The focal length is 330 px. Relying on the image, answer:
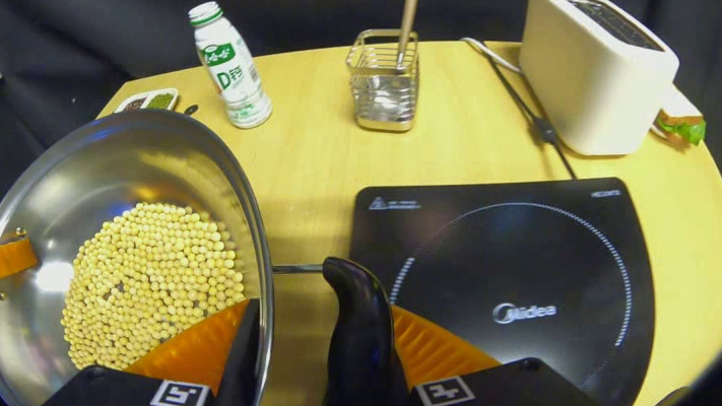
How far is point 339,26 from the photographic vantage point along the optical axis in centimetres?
59.0

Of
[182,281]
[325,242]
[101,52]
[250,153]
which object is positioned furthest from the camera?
[101,52]

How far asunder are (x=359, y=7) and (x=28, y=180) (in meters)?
0.647

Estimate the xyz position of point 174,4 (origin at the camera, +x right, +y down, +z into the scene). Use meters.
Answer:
(-0.380, -0.468, 0.477)

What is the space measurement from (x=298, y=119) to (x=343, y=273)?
0.344m

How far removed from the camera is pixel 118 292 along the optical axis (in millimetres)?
175

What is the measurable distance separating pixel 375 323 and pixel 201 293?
0.117 meters

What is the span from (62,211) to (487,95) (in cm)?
52.1

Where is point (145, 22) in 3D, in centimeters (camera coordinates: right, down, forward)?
(-46.4, -44.3, 49.4)

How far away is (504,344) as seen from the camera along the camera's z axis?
0.655ft

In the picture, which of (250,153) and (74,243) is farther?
(250,153)

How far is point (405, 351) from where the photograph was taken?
99 millimetres

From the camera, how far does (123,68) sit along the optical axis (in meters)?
0.574

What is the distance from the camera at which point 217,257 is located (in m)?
0.184

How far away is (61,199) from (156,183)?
98 millimetres

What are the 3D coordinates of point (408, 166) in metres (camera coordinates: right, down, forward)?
(0.054, -0.045, 0.362)

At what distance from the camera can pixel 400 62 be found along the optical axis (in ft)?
1.187

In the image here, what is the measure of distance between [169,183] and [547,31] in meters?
0.453

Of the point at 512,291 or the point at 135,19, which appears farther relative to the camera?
the point at 135,19

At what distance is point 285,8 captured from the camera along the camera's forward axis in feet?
1.765

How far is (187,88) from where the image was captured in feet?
1.729

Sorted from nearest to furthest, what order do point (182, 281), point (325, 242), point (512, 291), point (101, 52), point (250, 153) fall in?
point (182, 281)
point (512, 291)
point (325, 242)
point (250, 153)
point (101, 52)
